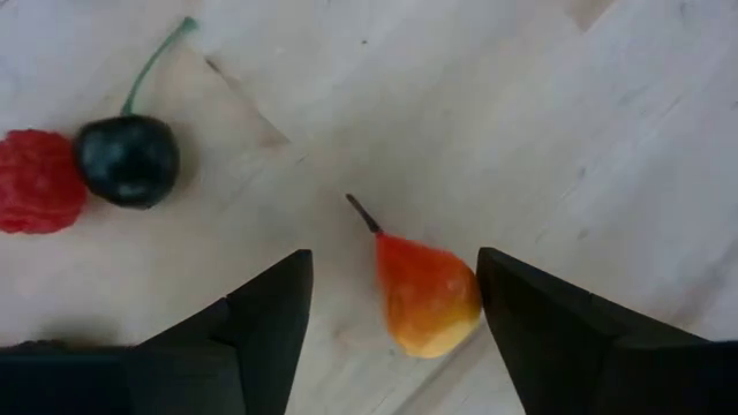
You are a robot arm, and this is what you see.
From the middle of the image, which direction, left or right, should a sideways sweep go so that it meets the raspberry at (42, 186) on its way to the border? Left.
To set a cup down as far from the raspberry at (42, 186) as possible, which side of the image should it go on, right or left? Right.
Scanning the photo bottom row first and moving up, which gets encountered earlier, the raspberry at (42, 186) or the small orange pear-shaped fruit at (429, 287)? The small orange pear-shaped fruit.
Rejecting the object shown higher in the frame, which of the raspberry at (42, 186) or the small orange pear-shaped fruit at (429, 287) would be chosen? The small orange pear-shaped fruit.
